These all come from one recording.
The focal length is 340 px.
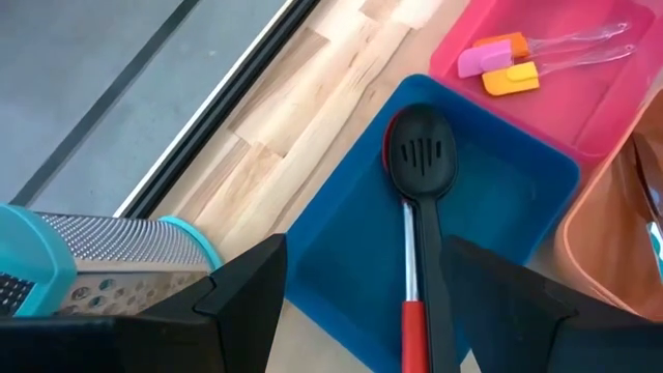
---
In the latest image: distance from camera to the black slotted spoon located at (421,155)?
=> 35.0 centimeters
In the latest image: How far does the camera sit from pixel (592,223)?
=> 33.9 centimeters
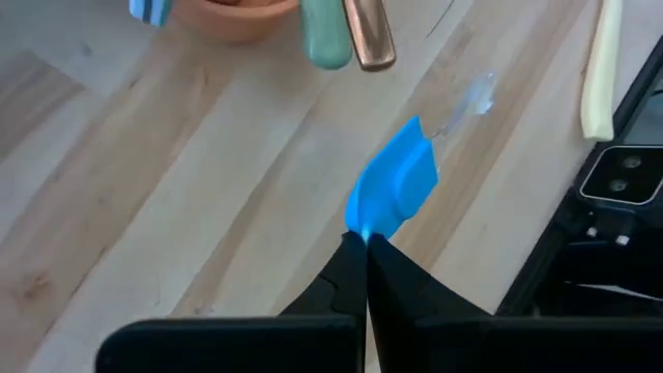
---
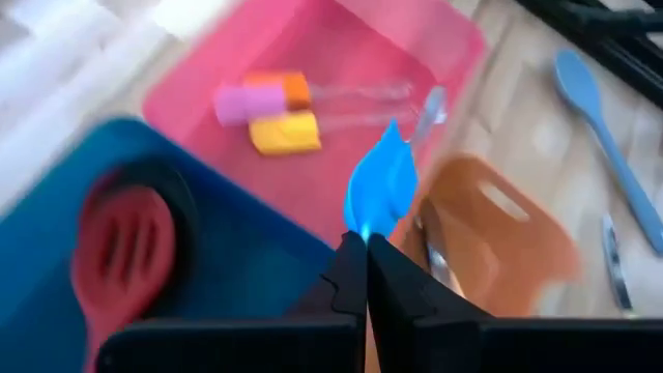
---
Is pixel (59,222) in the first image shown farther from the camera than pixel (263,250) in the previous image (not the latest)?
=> Yes
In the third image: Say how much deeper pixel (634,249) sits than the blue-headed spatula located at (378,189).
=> 27.0 centimeters
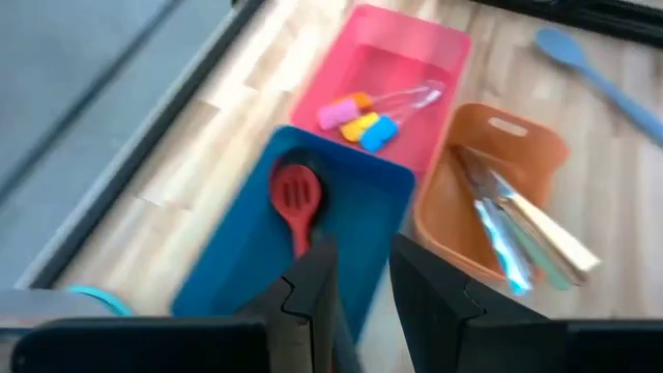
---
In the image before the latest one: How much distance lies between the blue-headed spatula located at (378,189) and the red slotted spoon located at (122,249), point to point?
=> 19.2 centimeters
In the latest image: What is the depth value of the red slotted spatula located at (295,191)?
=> 42.1 centimeters
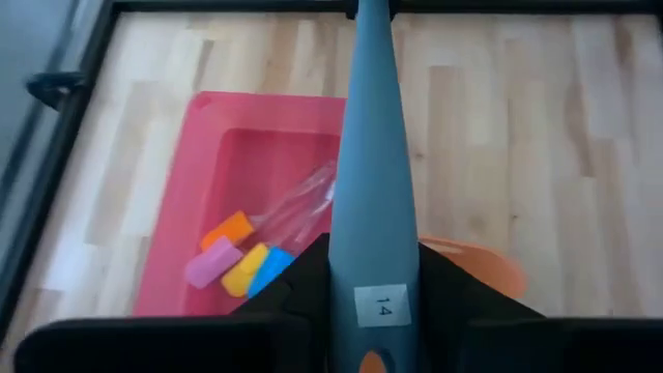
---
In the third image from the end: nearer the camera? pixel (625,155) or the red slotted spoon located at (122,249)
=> The red slotted spoon located at (122,249)
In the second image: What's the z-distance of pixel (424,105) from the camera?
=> 21.1 centimeters
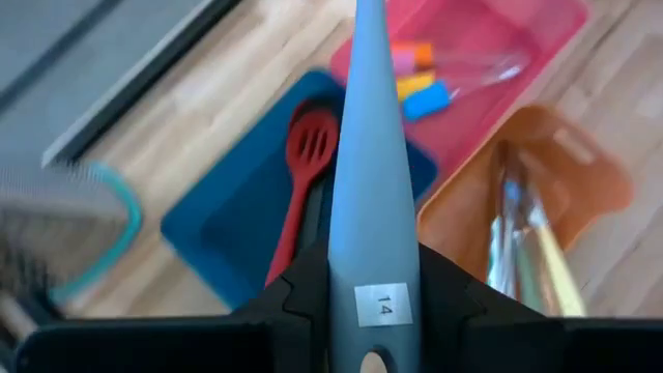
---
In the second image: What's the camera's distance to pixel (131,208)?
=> 17.4 centimeters
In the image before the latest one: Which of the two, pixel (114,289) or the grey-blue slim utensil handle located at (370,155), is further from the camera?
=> Pixel (114,289)
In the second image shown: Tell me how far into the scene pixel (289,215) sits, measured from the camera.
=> 19.5 centimeters
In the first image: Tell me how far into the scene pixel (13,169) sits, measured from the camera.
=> 150.3 centimeters
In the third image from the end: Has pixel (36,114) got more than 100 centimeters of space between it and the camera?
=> Yes
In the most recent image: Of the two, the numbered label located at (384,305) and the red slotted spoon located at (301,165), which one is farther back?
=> The red slotted spoon
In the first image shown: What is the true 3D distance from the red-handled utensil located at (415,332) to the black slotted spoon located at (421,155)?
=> 17.2 centimeters
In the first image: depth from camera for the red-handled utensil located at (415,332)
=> 27.3 centimeters
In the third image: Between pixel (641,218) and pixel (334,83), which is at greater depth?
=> Pixel (641,218)
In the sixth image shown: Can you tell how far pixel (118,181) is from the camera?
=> 42.3 centimeters
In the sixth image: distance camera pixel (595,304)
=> 38.2 centimeters
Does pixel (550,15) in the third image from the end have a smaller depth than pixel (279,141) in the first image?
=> No
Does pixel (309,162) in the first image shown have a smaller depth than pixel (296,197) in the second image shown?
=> No
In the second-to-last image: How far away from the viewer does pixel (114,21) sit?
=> 48.3 centimeters
